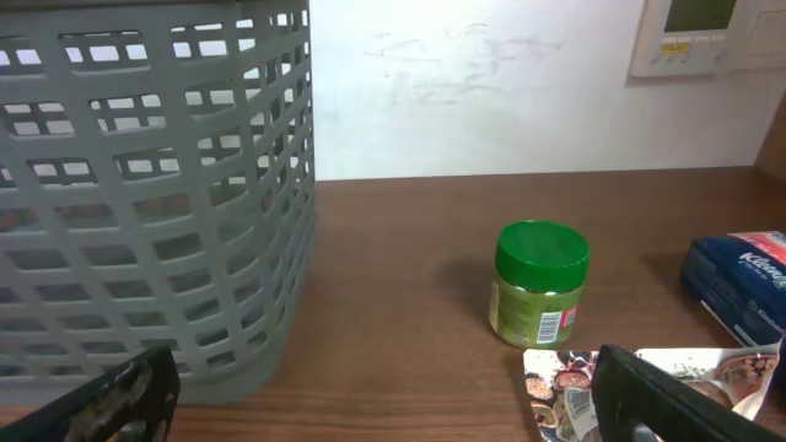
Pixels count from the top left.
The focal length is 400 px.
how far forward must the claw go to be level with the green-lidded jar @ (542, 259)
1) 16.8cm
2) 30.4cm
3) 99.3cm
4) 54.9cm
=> 1) 16.8cm
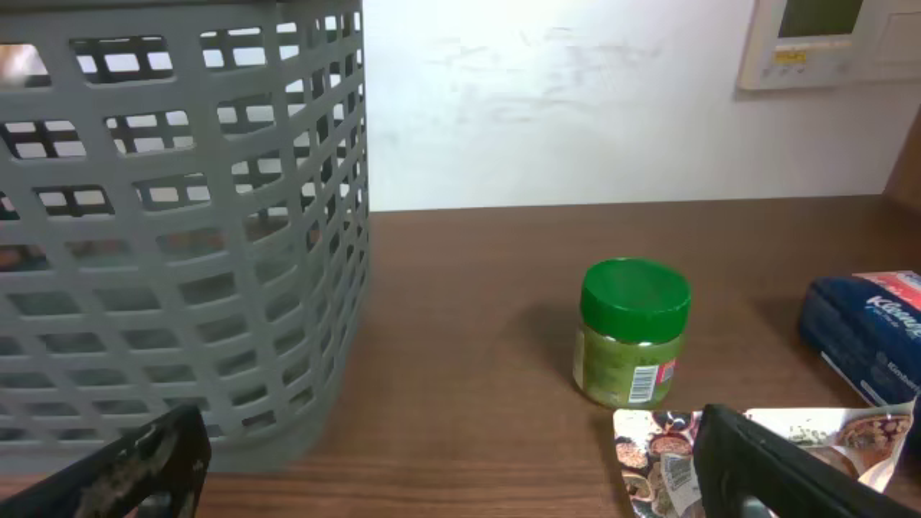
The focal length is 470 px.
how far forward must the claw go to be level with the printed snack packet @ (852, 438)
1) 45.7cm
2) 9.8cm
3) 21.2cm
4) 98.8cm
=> 2) 9.8cm
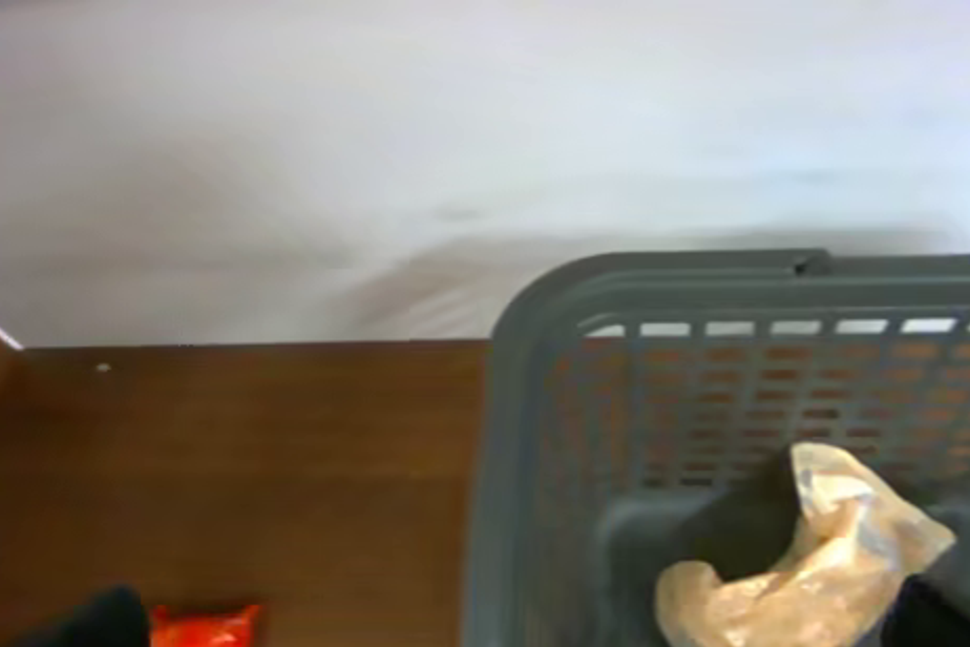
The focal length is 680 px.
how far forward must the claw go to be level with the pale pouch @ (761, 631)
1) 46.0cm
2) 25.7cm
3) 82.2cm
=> 2) 25.7cm
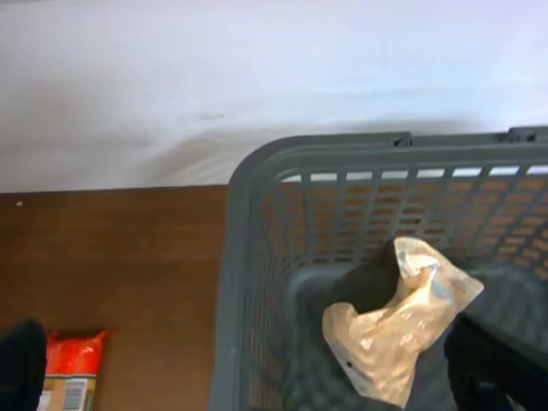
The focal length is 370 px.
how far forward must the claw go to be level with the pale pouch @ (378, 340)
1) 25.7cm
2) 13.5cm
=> 1) 25.7cm
